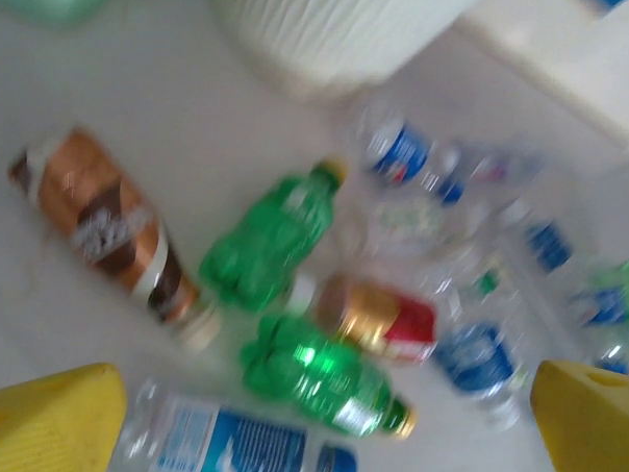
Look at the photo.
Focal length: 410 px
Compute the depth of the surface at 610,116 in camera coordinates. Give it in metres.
0.78
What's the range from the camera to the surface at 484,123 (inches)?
23
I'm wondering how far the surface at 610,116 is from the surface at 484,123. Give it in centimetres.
39
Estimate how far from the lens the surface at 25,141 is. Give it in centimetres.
29
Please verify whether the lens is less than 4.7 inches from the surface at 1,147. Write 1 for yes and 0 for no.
0
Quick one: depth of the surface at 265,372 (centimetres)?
27
